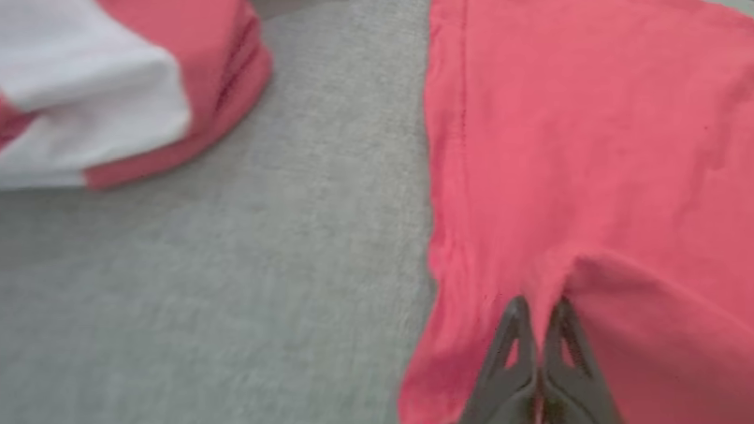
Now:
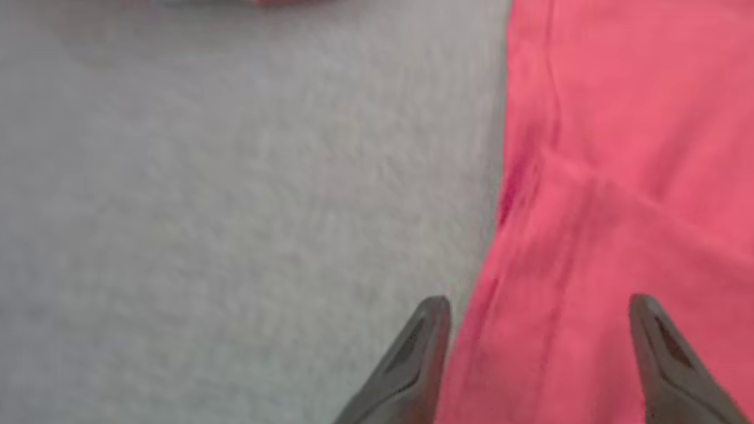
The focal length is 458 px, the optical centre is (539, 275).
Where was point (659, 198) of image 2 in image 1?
hidden
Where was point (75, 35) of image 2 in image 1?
out of view
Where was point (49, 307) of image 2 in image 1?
out of view
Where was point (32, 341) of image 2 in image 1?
out of view
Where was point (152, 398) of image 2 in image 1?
out of view
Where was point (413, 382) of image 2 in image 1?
on the gripper
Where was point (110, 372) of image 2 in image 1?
out of view
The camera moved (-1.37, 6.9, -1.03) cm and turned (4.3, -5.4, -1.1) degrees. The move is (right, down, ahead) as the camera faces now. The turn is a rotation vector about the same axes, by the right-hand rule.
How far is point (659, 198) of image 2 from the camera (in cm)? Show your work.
Match in image 1: hidden, so can't triangulate
Estimated depth ≈ 14.7 cm
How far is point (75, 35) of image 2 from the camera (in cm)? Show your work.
Match in image 1: out of view, so can't triangulate
Estimated depth ≈ 13.7 cm
